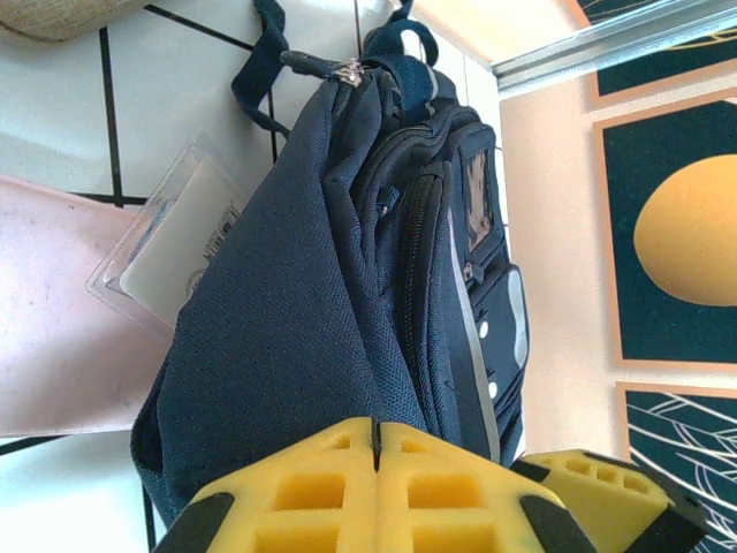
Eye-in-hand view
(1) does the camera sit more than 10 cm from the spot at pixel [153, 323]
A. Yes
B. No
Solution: A
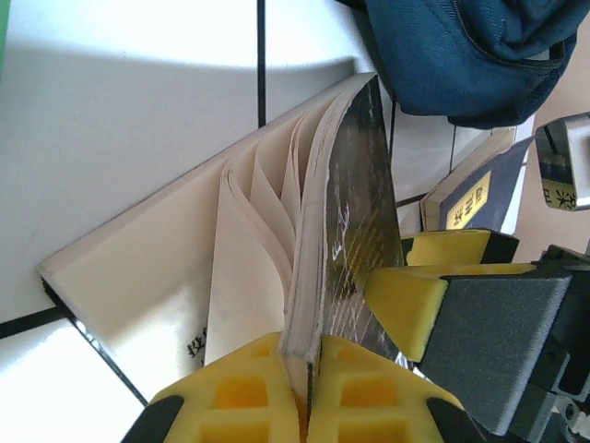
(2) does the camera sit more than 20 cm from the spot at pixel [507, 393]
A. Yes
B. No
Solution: B
